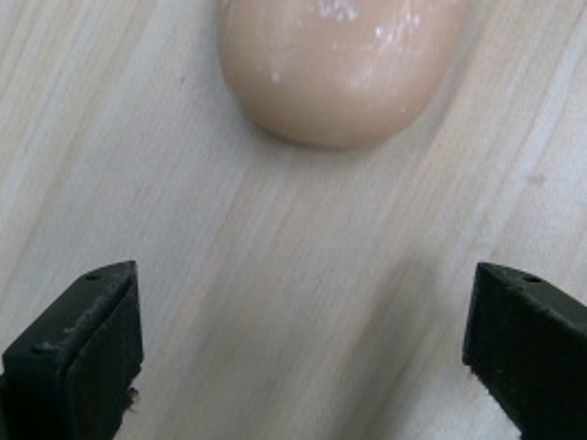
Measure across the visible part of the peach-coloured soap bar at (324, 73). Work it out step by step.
Actual size ≈ 5.0 cm
Edge pixels: (224, 73), (443, 73)
Size in pixels = 443 − 224 = 219 px
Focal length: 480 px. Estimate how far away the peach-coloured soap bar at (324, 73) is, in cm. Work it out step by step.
Distance from the camera = focal length × actual size / size in pixels = 480 × 5.0 / 219 = 11.0 cm
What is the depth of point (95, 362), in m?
0.074
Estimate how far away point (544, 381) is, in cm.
7.5
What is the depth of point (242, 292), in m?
0.127
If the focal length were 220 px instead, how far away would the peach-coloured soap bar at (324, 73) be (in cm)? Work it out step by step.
Distance from the camera = focal length × actual size / size in pixels = 220 × 5.0 / 219 = 5.0 cm
